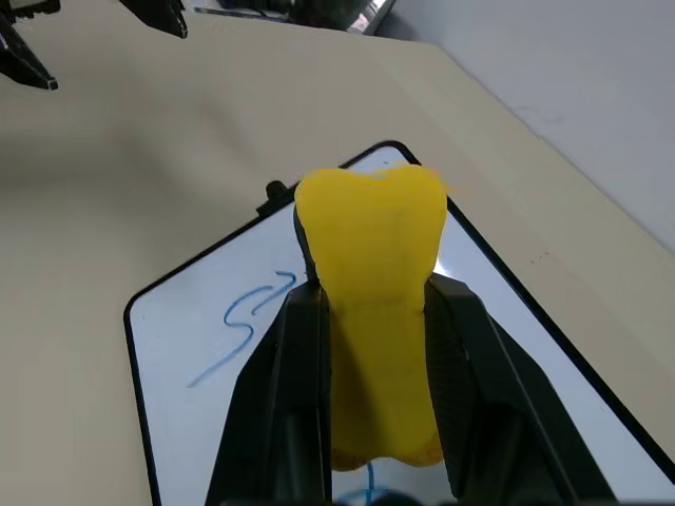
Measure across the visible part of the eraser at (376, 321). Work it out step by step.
Real size ~ 6.5 cm
Edges: (369, 173), (383, 457)
Size in the image = sqrt((383 - 369)**2 + (457 - 173)**2) = 284 px
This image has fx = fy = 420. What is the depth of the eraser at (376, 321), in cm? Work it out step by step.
Distance = focal length * real size / size in the image = 420 * 6.5 / 284 = 9.6 cm
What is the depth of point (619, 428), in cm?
15.1
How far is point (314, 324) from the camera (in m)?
0.08
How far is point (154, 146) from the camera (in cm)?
36.5
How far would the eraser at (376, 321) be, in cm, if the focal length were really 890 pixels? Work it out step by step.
Distance = focal length * real size / size in the image = 890 * 6.5 / 284 = 20.4 cm
